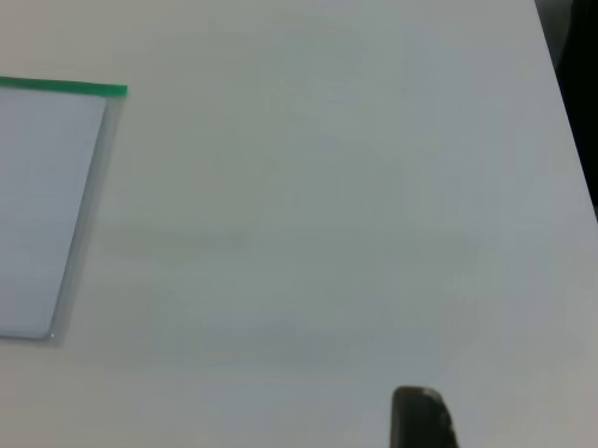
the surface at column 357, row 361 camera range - 491 mm
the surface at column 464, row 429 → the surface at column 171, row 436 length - 186 mm
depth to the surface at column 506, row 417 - 480 mm
